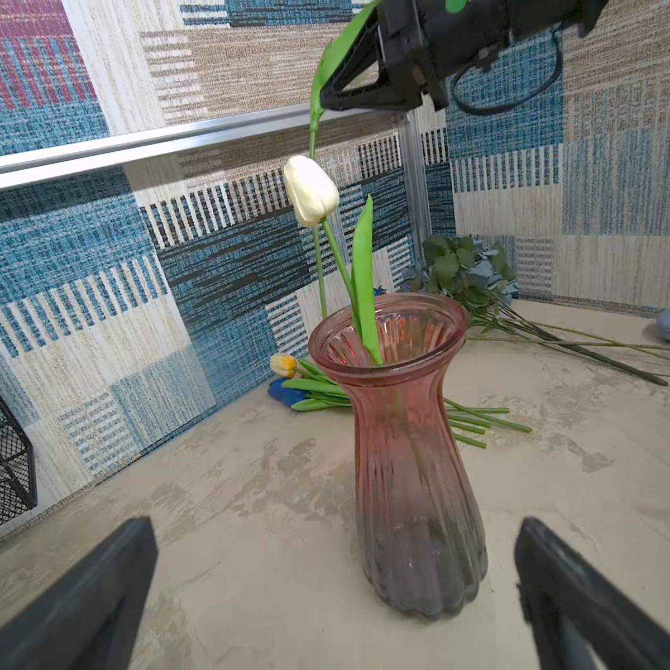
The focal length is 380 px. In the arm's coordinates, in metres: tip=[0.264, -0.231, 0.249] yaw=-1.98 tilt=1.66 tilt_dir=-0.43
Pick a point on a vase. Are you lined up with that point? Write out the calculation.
Vase: pixel (416, 508)
Where the gripper would land if it went straight down: below the picture
Gap right in the picture: about 0.031 m
Gap up in the picture: about 0.121 m
Picture right, in the arm's axes = (cos(yaw), sin(yaw)) = (cos(-1.98), sin(-1.98)) = (-0.398, -0.917)
Picture up, in the arm's axes = (-sin(yaw), cos(yaw)) = (0.917, -0.398)
Move = gap right * picture right + gap up * picture up = 0.031 * (-0.398, -0.917) + 0.121 * (0.917, -0.398) = (0.099, -0.077) m
Goal = tip + move = (0.264, -0.231) + (0.099, -0.077) = (0.363, -0.308) m
Length of the move = sqrt(0.099^2 + (-0.077)^2) = 0.125 m
Lined up (within 0.02 m)? 0.125 >= 0.02, so no
